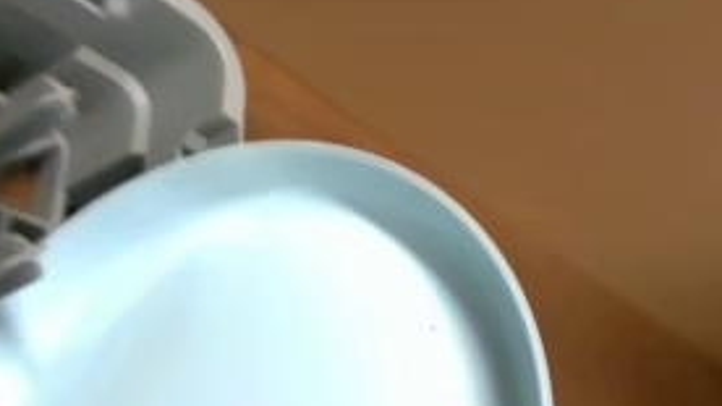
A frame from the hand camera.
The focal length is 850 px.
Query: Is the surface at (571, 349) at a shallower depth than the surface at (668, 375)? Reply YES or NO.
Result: YES
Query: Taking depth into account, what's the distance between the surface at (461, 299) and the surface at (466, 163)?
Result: Straight line: 382 mm.
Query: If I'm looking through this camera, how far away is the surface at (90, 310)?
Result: Approximately 260 mm.
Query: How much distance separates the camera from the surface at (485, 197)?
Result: Estimated at 653 mm.
